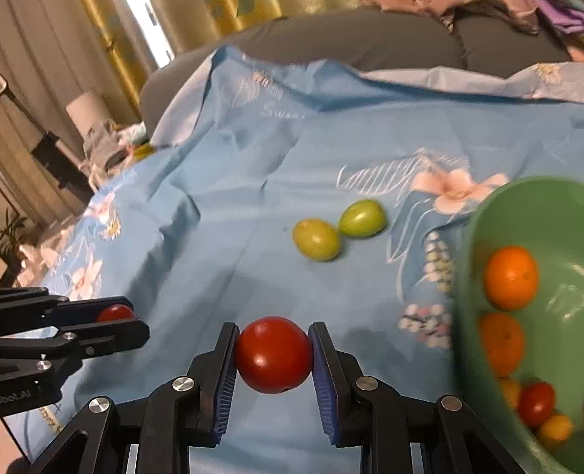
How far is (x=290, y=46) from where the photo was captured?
476 mm

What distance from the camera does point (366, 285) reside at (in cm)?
22.3

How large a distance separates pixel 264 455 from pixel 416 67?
1.960 ft

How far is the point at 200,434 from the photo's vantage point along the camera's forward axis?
60 mm

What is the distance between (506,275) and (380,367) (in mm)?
108

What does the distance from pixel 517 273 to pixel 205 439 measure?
0.657ft

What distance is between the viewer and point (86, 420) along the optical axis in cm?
4.9

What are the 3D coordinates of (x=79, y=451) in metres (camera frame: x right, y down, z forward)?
(-0.053, 0.054, 0.041)

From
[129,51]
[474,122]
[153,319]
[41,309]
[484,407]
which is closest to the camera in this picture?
[484,407]

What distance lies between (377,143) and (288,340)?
33.8cm

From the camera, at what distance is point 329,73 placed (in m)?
0.456

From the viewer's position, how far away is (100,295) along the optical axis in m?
0.301

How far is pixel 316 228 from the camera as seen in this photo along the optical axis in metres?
0.244

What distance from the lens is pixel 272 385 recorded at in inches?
3.79

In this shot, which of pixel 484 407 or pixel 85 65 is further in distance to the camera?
pixel 85 65

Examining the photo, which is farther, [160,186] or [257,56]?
[257,56]

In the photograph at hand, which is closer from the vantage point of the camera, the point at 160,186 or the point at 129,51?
the point at 160,186

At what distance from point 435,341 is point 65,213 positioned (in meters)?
2.294

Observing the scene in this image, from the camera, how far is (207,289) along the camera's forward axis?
0.267m

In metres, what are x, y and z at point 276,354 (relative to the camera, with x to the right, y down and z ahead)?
(-0.006, 0.043, 0.098)

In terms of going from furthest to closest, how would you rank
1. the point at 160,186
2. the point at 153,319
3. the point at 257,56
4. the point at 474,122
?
the point at 257,56 > the point at 160,186 > the point at 474,122 > the point at 153,319

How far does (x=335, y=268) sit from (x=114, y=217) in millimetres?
382

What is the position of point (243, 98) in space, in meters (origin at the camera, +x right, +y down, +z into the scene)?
(-0.095, -0.286, 0.531)
